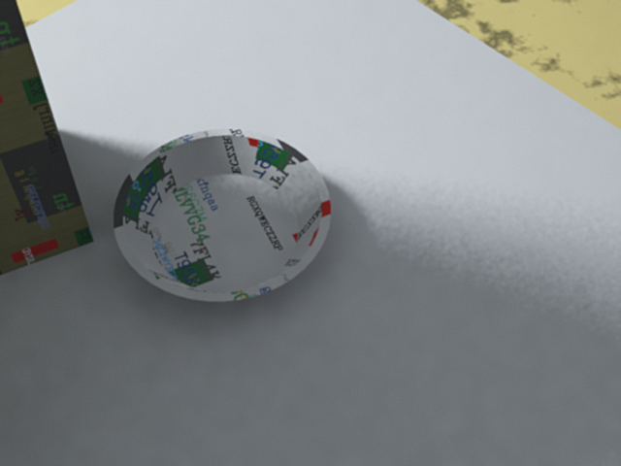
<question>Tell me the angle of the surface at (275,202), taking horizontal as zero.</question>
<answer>0°</answer>
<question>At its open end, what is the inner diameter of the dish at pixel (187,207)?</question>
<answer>76mm</answer>
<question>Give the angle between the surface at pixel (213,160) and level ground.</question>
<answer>57°</answer>
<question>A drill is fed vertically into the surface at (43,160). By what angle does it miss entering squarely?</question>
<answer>90°</answer>
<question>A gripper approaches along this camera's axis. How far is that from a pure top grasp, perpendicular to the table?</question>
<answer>36°</answer>
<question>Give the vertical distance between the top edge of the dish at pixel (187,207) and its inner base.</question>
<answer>14mm</answer>
